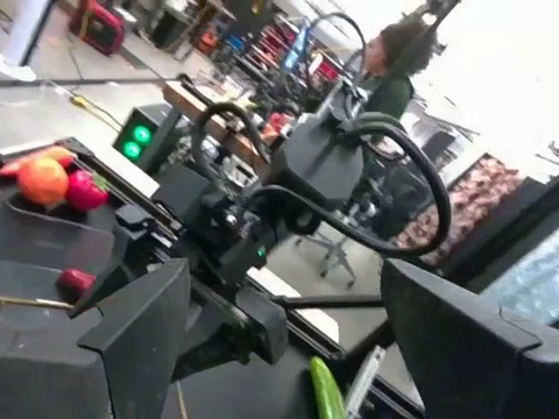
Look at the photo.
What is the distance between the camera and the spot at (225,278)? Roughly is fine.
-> 1 foot
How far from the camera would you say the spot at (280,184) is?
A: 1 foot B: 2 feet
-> A
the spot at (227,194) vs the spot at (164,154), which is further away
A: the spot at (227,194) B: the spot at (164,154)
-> B
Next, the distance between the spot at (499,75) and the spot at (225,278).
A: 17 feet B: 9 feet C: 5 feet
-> A
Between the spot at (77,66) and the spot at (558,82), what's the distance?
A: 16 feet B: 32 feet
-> A
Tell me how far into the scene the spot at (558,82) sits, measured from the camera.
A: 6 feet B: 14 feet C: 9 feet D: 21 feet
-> B
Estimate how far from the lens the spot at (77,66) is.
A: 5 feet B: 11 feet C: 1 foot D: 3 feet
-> B
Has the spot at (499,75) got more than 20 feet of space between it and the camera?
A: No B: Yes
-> A
